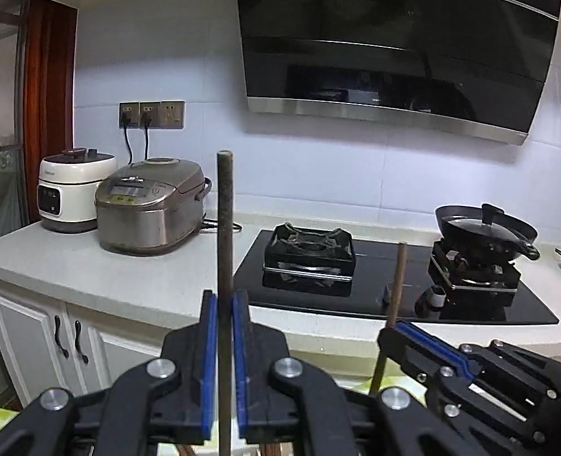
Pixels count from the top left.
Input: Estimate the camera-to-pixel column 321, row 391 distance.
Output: 7.2 centimetres
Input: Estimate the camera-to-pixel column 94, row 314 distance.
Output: 66.6 centimetres
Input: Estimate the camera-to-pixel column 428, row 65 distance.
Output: 79.8 centimetres
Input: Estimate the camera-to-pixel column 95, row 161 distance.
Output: 91.9 centimetres
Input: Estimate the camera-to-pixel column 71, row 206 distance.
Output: 88.2 centimetres
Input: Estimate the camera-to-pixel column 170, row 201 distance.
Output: 82.5 centimetres
